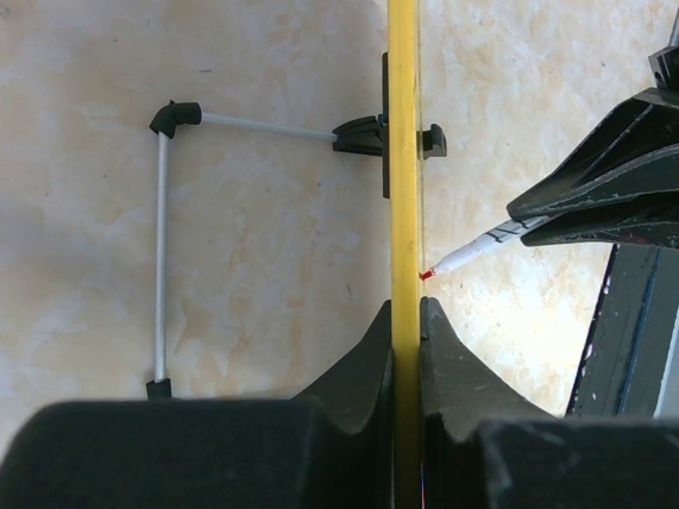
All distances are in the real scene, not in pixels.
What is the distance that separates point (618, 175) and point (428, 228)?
0.161 metres

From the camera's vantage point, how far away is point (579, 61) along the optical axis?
42.7 cm

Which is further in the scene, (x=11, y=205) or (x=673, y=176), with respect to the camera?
(x=11, y=205)

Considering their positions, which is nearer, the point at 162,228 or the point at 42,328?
the point at 42,328

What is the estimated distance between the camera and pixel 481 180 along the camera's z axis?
0.369m

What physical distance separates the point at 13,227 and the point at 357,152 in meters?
0.177

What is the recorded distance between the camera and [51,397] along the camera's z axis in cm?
24.4

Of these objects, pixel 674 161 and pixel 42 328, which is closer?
pixel 674 161

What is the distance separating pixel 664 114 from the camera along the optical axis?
0.638 ft

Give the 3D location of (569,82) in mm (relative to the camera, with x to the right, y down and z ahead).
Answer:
(199, -150, 421)

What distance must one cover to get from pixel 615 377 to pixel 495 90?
10.88 inches

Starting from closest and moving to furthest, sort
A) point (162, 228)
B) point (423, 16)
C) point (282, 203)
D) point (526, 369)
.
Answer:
point (162, 228)
point (282, 203)
point (423, 16)
point (526, 369)

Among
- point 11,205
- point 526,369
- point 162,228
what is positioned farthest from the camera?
point 526,369

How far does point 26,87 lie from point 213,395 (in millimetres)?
166

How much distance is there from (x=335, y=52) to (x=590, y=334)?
31.4 centimetres

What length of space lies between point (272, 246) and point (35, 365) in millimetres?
120

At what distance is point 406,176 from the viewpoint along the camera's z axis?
0.294 feet

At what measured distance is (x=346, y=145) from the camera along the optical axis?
1.019 ft

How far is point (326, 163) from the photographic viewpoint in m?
0.309

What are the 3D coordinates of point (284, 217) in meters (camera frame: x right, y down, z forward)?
(-0.030, -0.021, 0.297)

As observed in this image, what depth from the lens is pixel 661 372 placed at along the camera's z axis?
466 millimetres

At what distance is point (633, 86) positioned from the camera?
468mm

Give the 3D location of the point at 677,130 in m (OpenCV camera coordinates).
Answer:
(0.135, -0.050, 0.188)
